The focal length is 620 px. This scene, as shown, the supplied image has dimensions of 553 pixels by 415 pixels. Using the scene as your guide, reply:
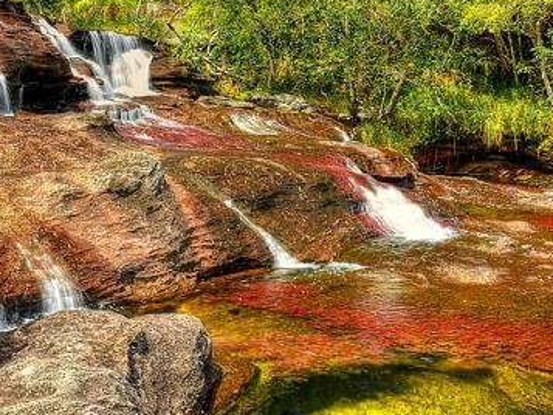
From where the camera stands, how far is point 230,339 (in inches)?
363

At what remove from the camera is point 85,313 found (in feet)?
25.9

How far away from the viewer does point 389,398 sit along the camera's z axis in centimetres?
757

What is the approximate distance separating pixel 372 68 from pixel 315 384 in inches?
884

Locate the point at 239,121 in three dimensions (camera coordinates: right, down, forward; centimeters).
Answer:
(-142, -331, 2368)

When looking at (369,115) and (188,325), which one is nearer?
(188,325)

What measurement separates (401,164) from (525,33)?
1389 cm

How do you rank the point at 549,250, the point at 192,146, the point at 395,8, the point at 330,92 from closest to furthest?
the point at 549,250
the point at 192,146
the point at 395,8
the point at 330,92

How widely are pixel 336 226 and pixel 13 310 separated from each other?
7590 mm

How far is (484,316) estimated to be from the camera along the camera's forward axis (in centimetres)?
1013

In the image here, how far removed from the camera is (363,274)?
12.5m

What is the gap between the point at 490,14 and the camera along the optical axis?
2593cm

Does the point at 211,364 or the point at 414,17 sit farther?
the point at 414,17

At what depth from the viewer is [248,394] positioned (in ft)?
24.8

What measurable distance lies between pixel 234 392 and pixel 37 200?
5.84m

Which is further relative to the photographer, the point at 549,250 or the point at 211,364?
the point at 549,250

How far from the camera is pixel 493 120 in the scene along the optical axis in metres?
27.4

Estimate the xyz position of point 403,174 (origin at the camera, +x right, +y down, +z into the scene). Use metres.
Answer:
(3.85, -1.01, 18.53)

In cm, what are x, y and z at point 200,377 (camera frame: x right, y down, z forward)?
(-87, 195, 726)

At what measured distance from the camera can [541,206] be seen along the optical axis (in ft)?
64.8

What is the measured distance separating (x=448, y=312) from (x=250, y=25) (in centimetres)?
2266

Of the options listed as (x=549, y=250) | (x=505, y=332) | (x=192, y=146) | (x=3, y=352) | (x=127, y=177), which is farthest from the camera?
(x=192, y=146)

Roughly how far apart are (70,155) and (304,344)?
7470mm
